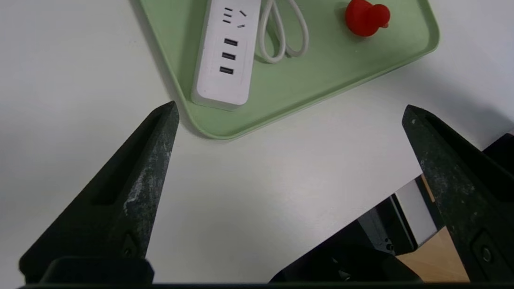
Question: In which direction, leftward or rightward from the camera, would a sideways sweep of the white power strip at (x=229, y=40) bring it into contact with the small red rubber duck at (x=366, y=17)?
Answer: rightward

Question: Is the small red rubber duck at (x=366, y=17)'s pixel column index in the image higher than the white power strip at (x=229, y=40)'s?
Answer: yes

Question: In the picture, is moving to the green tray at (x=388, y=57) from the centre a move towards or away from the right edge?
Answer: towards

